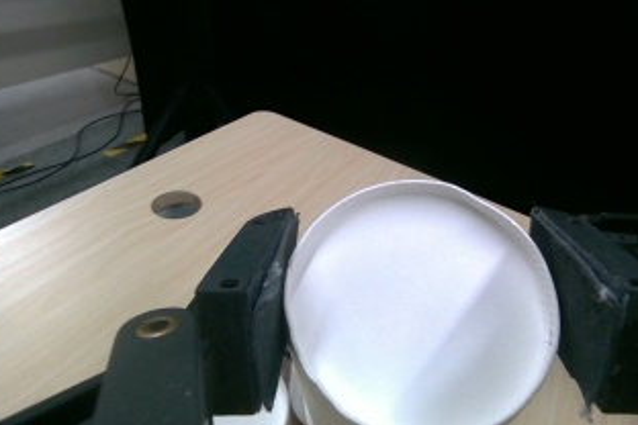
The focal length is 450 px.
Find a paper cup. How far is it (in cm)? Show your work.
Pixel: (422, 317)
Edge pixels: (289, 321), (557, 315)
Size in the image = √((557 − 289)² + (321 − 315)²) = 268 px
True size ≈ 4.9 cm
Depth = focal length × true size / size in the image = 450 × 4.9 / 268 = 8.2 cm
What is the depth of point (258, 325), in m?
0.073
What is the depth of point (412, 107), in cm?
112.7
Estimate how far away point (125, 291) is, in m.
0.369
